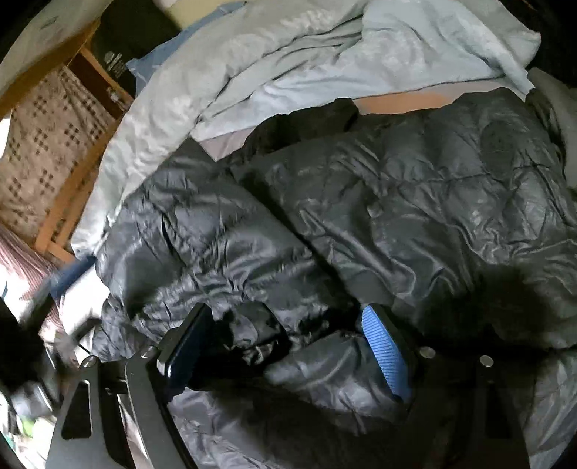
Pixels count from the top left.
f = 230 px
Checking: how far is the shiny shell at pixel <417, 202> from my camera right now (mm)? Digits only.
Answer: 136
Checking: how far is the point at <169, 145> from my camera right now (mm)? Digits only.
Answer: 551
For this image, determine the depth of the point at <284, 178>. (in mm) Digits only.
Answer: 199
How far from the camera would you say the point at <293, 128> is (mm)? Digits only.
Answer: 280
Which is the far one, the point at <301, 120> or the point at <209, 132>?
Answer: point at <209, 132>
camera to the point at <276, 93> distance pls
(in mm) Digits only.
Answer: 376
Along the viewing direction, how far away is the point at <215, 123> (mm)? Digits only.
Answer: 482
